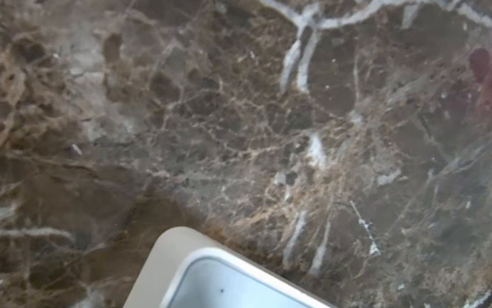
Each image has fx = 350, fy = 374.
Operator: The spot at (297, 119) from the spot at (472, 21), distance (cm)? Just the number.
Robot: 11.7
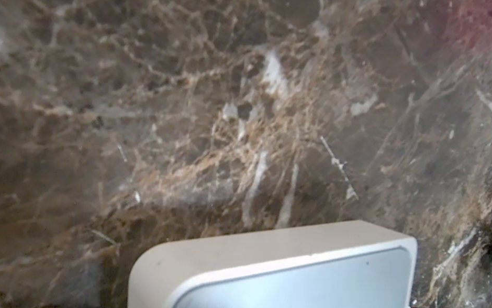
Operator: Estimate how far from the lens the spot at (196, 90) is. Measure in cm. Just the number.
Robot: 10.2
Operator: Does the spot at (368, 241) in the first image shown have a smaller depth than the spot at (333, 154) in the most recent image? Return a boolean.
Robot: false
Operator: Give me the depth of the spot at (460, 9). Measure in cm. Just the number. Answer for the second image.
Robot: 18.0
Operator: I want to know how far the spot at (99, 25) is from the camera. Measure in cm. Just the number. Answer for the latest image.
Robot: 8.3
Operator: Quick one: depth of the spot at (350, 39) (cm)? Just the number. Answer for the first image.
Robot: 15.7
